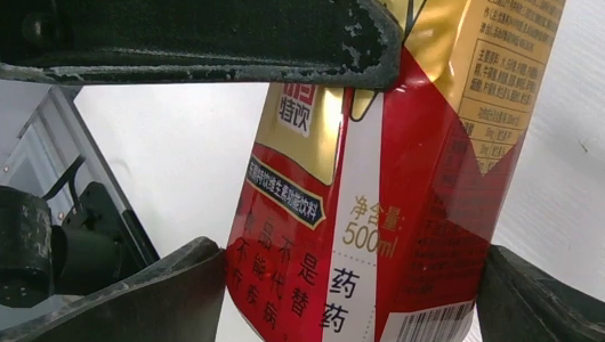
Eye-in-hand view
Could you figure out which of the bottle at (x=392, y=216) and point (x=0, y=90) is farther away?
Point (x=0, y=90)
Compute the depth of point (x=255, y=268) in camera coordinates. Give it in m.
About 0.127 m
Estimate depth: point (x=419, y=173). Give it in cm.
About 10.6 cm
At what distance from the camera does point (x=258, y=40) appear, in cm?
About 10.4 cm
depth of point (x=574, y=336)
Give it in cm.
About 7.4 cm
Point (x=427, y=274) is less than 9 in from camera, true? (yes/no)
Yes
